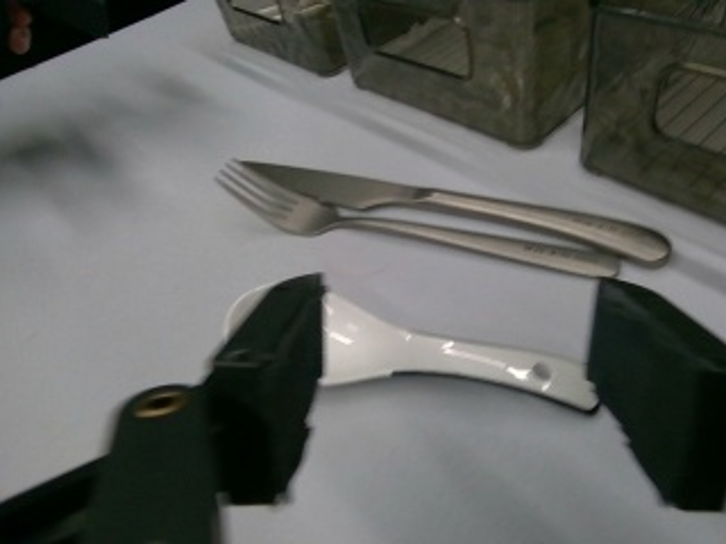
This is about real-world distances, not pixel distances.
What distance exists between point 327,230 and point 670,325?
0.606ft

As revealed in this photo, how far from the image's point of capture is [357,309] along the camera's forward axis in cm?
19.5

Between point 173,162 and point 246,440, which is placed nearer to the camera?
point 246,440

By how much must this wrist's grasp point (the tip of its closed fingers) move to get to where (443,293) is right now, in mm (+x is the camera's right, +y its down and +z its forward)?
(14, 2, 89)

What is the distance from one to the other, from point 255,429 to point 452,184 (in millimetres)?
196

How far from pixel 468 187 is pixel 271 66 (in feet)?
0.742

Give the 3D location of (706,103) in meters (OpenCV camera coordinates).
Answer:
(0.176, -0.087, 0.236)

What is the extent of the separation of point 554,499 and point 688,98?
0.724ft

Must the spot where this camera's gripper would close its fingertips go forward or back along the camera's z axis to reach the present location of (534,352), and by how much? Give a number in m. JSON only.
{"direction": "forward", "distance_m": 0.055}

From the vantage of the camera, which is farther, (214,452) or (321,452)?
(321,452)

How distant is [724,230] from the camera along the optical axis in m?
0.185

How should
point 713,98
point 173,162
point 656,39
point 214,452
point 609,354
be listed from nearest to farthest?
1. point 214,452
2. point 609,354
3. point 656,39
4. point 713,98
5. point 173,162

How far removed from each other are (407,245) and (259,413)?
16.3 centimetres

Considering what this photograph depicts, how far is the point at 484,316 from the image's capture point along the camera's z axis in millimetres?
188

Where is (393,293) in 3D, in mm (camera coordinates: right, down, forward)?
(13, 9, 207)

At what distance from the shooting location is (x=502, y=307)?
188 millimetres

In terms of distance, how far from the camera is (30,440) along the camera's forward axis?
0.207m

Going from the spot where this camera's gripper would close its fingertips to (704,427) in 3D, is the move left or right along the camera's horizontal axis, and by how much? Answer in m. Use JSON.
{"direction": "right", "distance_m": 0.028}

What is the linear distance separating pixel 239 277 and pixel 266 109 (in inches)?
6.12

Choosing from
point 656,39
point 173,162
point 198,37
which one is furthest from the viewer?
point 198,37

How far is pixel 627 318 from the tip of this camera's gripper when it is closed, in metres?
0.040

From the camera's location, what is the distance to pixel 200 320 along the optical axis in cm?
22.6

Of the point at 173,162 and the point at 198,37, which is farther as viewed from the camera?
the point at 198,37

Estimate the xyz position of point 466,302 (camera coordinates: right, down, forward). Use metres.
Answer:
(0.042, 0.012, 0.195)

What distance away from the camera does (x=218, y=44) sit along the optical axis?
44.6 centimetres

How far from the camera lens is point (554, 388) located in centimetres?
15.7

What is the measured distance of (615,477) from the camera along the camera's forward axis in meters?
0.138
